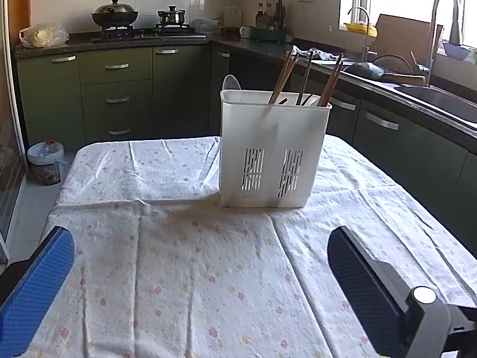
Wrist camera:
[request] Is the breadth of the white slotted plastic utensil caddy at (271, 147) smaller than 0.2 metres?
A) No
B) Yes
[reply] B
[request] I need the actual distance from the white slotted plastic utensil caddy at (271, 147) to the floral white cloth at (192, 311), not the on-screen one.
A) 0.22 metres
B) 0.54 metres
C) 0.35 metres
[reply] A
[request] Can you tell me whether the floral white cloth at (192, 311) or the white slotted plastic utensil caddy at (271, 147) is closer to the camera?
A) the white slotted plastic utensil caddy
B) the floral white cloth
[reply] B
